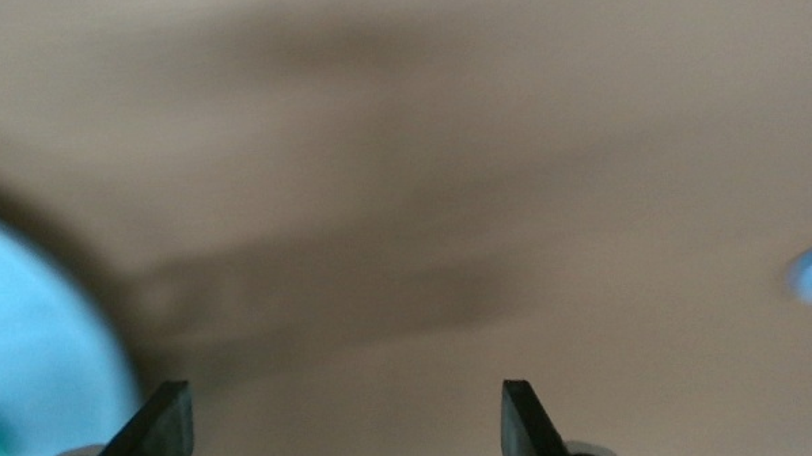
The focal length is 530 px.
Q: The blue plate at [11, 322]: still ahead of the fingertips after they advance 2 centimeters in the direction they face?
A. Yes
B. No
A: A
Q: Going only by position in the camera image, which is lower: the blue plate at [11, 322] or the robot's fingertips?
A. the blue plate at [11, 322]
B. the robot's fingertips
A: B
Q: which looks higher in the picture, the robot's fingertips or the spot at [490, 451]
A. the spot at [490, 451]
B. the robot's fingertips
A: B
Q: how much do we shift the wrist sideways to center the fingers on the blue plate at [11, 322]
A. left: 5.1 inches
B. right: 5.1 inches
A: A
